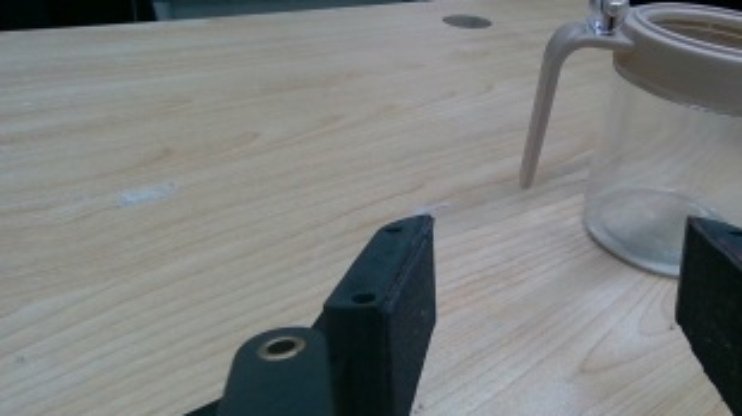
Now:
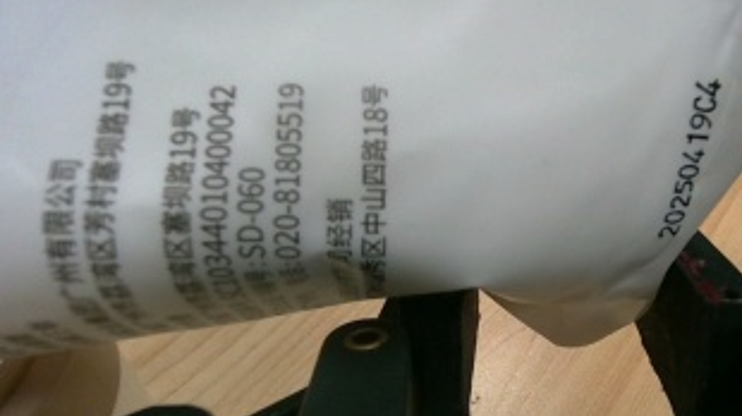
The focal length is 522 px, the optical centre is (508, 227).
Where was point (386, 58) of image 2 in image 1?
out of view
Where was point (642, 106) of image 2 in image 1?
out of view
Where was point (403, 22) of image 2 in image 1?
out of view
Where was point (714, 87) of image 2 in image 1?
out of view
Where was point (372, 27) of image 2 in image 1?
out of view
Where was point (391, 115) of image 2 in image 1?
out of view
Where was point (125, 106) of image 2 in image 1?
out of view
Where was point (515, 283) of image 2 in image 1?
out of view
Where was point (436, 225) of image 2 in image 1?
out of view
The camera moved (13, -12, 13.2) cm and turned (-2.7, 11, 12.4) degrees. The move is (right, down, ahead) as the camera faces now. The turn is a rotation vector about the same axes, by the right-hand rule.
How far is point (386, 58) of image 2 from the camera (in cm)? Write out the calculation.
Match in image 1: out of view, so can't triangulate
Estimated depth ~ 5.7 cm
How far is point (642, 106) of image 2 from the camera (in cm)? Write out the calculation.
Match in image 1: out of view, so can't triangulate
Estimated depth ~ 6.1 cm
